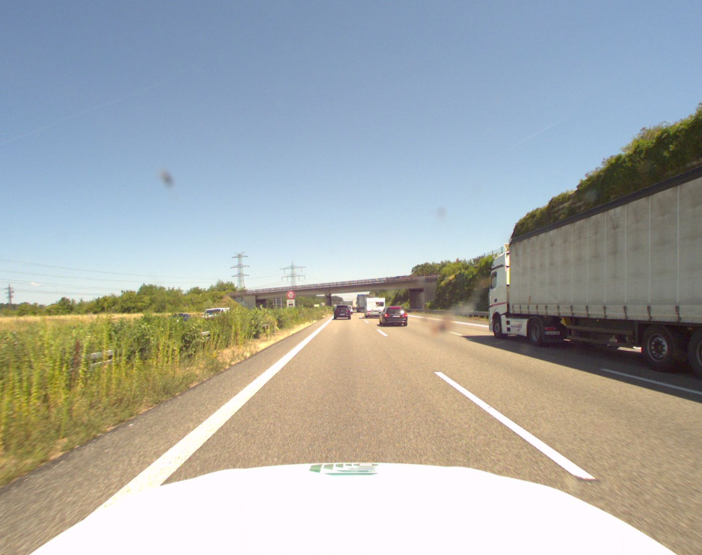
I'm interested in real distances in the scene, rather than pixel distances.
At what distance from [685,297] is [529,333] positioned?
23.8 ft

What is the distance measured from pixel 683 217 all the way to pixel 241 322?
545 inches

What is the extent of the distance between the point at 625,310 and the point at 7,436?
11877mm

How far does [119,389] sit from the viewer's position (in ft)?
21.6

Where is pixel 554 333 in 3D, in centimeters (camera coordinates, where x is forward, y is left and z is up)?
(1403, -664, -185)

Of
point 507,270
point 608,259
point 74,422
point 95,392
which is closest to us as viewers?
point 74,422

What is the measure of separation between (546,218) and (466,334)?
32.8m

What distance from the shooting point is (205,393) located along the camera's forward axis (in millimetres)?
7322

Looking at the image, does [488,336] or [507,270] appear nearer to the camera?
[507,270]

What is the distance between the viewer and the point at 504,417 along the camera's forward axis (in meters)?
5.58

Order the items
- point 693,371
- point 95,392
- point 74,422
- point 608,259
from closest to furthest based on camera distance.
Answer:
point 74,422
point 95,392
point 693,371
point 608,259

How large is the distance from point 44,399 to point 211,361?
467cm

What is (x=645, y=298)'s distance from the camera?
31.5 feet

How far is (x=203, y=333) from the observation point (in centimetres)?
1353

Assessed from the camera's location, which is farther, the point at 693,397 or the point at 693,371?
the point at 693,371

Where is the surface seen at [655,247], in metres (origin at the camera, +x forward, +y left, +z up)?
(9.47, -6.58, 0.61)

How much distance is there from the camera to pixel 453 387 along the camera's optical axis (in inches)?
306

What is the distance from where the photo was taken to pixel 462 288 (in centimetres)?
6051

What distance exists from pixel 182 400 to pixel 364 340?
12282 millimetres

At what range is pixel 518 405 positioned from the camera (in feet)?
20.6

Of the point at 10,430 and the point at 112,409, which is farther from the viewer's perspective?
the point at 112,409

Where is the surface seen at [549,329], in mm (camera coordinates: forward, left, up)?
(14323, -6610, -1731)

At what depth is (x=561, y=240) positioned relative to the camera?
1342cm
